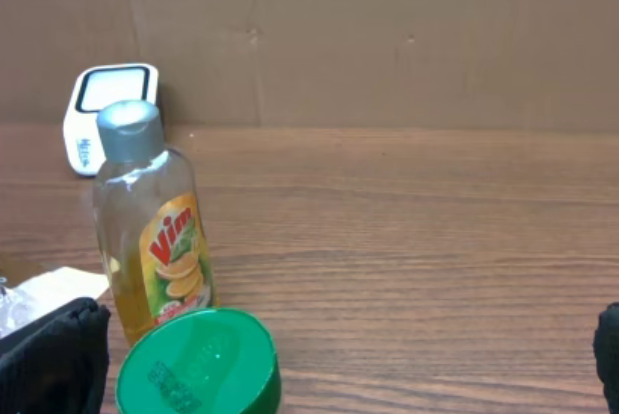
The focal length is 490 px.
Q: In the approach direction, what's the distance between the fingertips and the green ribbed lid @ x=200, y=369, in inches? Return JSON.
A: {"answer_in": 3.0}
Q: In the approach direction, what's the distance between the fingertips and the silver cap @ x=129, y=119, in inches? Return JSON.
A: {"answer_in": 6.4}
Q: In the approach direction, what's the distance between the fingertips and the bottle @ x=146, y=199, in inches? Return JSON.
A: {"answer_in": 6.0}
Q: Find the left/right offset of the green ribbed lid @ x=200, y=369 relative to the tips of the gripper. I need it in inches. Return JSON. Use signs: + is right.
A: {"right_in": -2.7}
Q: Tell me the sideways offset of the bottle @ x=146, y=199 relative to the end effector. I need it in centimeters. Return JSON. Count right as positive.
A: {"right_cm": -11.6}
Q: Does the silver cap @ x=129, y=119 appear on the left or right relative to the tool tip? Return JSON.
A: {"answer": "left"}
